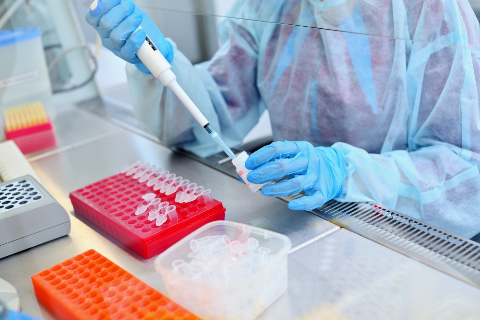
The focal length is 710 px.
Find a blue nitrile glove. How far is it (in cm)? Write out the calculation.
Position in the image: (301, 171)
Edge pixels: (245, 164), (344, 179)
Size in pixels = √((344 - 245)² + (179 - 164)²) = 100 px
Actual size ≈ 14.0 cm
Distance from the camera = focal length × actual size / size in pixels = 710 × 14.0 / 100 = 99.4 cm
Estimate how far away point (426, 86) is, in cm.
106.4
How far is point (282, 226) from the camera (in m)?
0.968
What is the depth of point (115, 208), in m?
0.991
